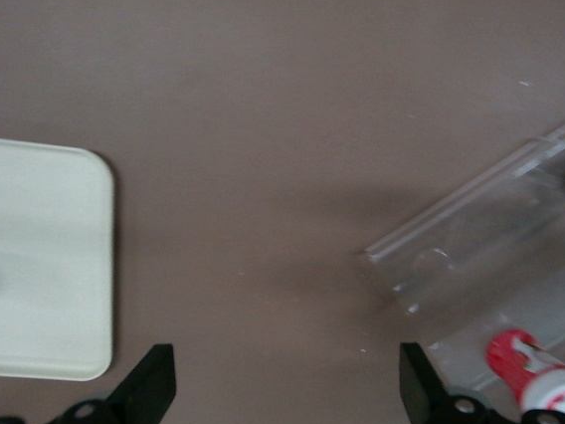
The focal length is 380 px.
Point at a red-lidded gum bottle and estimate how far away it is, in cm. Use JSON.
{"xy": [543, 381], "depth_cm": 29.4}
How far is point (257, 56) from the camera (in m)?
0.38
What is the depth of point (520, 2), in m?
0.38
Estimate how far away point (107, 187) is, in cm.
39.5
